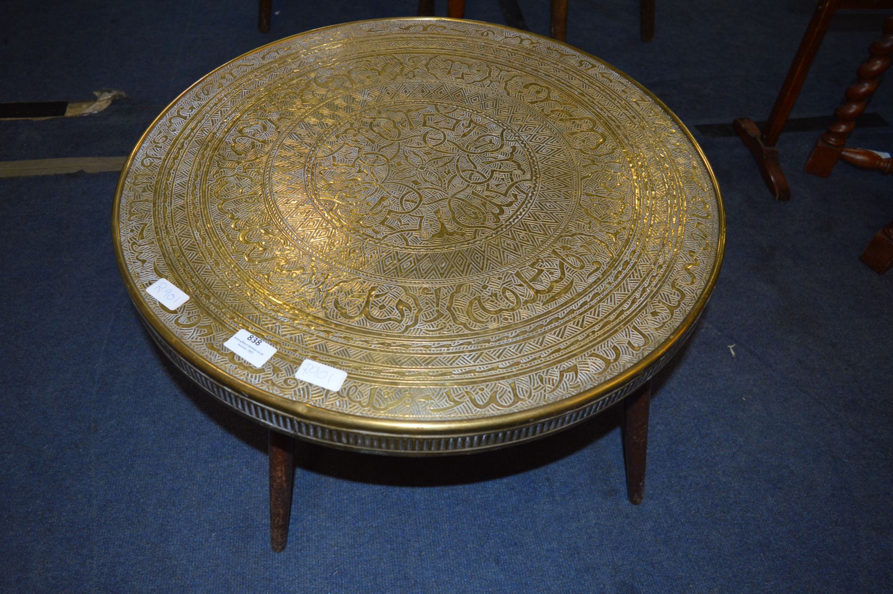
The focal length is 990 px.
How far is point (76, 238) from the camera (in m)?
1.546
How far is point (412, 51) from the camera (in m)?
1.325
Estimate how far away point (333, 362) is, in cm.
96.1
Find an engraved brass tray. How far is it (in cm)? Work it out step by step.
Pixel: (421, 232)
Opposite edges: (112, 223), (720, 241)
Apparent size = sqrt((720 - 112)^2 + (241 - 223)^2) = 608 px
True size: about 67.0 cm
Depth = focal length * true size / apparent size = 990 * 67.0 / 608 = 109.1 cm
